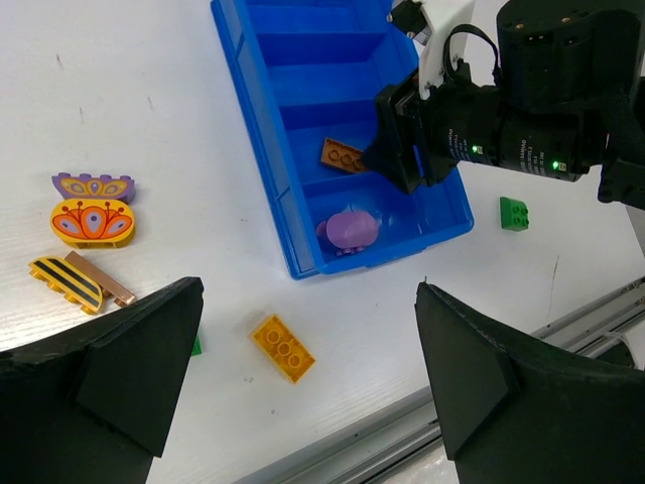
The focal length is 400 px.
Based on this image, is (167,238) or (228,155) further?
(228,155)

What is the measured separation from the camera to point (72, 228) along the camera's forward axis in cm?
32.5

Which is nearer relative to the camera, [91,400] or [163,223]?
[91,400]

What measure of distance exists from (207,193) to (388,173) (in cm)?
18.5

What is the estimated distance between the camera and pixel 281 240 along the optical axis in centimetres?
42.2

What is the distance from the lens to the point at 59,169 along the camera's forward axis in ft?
1.173

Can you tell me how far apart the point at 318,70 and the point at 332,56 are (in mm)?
22

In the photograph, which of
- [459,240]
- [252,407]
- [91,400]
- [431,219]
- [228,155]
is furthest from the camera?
[459,240]

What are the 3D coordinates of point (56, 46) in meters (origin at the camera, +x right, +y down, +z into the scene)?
(-0.257, -0.192, 0.378)

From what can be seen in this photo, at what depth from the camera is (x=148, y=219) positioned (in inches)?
14.93

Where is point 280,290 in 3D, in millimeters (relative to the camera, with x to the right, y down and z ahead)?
(-44, 47, 416)

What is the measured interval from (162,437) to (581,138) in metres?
0.280

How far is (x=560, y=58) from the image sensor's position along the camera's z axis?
0.702 ft

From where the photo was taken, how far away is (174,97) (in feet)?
1.359

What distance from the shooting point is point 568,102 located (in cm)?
23.4

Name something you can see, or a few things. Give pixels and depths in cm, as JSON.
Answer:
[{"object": "brown bar", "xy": [101, 281], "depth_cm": 32.5}, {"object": "tray", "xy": [343, 192], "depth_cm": 46.4}]

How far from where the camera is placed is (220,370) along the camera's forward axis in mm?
377

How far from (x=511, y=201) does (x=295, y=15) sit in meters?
0.382
